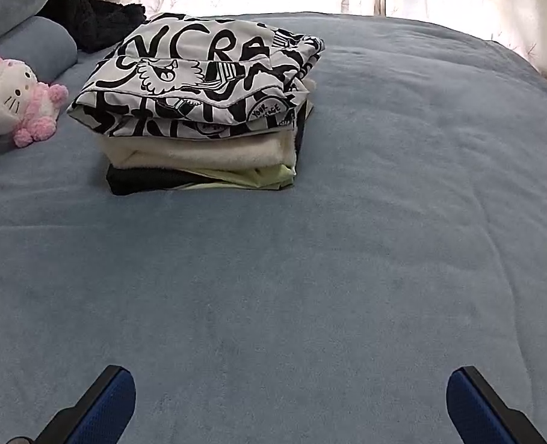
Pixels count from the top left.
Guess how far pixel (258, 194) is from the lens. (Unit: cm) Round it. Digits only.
47
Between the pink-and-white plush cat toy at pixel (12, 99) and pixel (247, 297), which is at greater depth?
pink-and-white plush cat toy at pixel (12, 99)
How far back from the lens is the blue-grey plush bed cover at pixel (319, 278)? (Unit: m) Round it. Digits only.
0.37
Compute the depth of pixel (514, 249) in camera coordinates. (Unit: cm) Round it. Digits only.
40
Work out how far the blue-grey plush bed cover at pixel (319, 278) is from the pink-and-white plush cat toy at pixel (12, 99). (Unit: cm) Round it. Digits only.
64
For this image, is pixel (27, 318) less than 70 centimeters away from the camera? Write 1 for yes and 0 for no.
1
